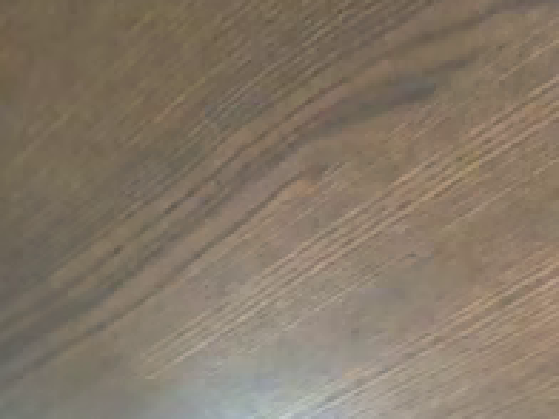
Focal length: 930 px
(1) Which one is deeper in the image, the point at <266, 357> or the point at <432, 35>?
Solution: the point at <266, 357>
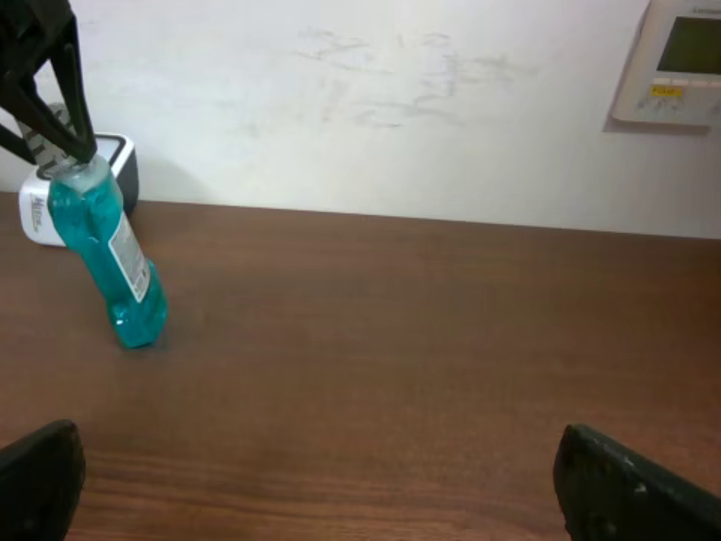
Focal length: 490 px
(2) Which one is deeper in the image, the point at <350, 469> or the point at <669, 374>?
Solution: the point at <669, 374>
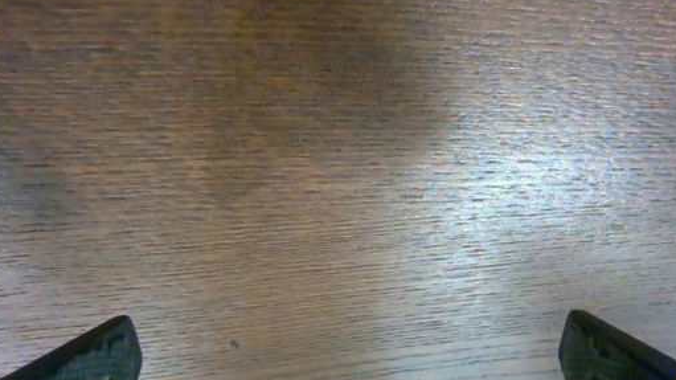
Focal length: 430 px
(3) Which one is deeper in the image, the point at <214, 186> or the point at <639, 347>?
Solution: the point at <214, 186>
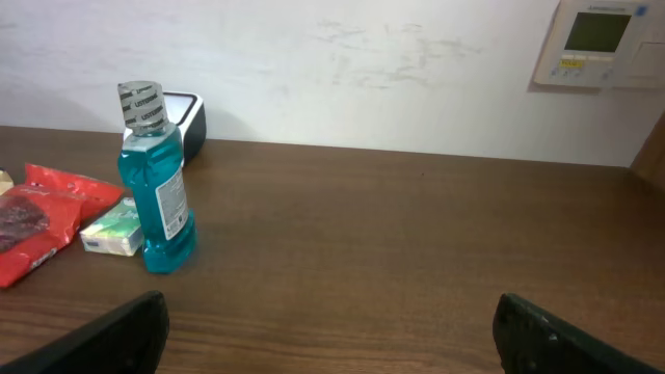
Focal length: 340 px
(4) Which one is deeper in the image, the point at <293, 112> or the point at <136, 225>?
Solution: the point at <293, 112>
